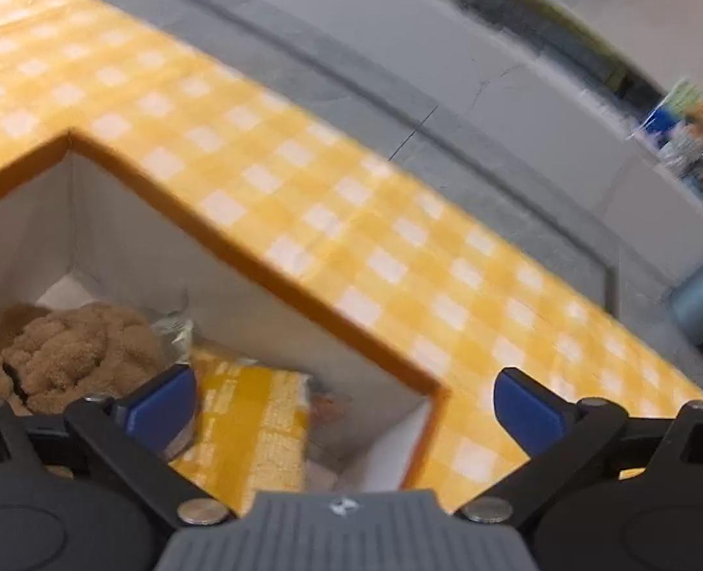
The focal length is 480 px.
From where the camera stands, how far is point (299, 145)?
416 mm

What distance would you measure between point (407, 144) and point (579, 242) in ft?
1.954

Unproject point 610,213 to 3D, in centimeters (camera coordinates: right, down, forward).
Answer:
(85.6, -22.6, 142.9)

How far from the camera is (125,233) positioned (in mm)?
211

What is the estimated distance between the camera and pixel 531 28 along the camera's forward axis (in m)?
1.400

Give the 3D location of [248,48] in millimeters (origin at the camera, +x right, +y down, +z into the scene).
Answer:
(-305, -692, 1283)

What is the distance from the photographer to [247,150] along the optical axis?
38.5 centimetres

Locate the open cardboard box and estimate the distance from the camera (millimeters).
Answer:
(251, 266), 188 millimeters

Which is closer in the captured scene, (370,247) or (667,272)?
(370,247)

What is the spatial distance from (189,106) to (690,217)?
5.075 ft

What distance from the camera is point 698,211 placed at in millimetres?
1268

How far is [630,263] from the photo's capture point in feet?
4.653

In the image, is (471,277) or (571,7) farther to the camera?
(571,7)

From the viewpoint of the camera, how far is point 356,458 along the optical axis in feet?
0.773

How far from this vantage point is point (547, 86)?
4.213ft

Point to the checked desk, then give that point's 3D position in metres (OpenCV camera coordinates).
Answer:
[354, 220], at (0.003, -0.052, 0.387)

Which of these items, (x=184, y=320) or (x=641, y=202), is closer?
(x=184, y=320)

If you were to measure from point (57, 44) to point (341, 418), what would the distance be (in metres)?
0.440

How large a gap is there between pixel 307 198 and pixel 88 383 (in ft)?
0.807
